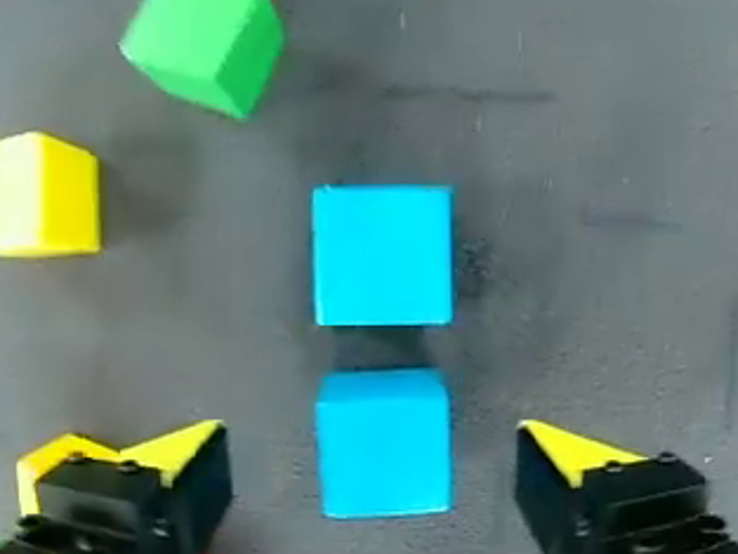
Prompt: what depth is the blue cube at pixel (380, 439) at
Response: About 10.9 cm

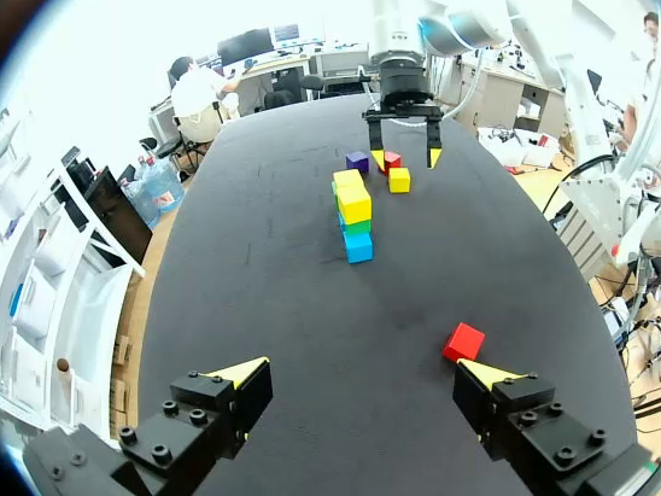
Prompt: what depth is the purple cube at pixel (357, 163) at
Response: About 42.4 cm

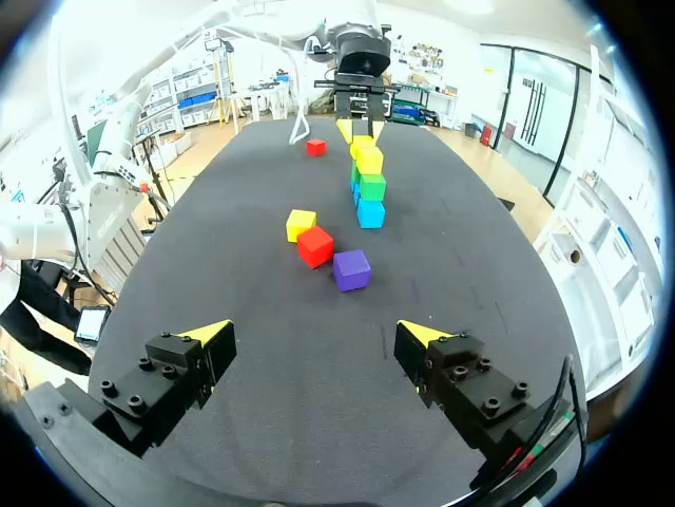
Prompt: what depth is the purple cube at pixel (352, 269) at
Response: About 21.6 cm

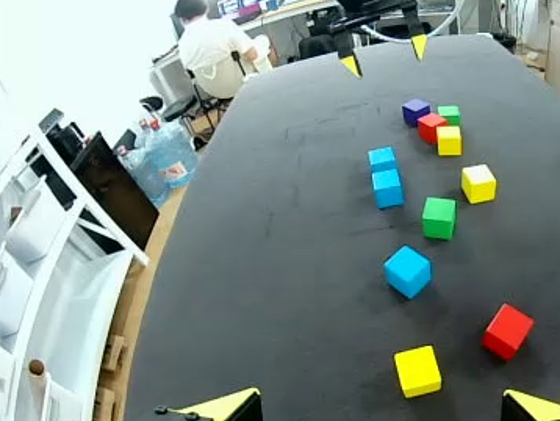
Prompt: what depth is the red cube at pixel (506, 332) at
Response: About 19.2 cm

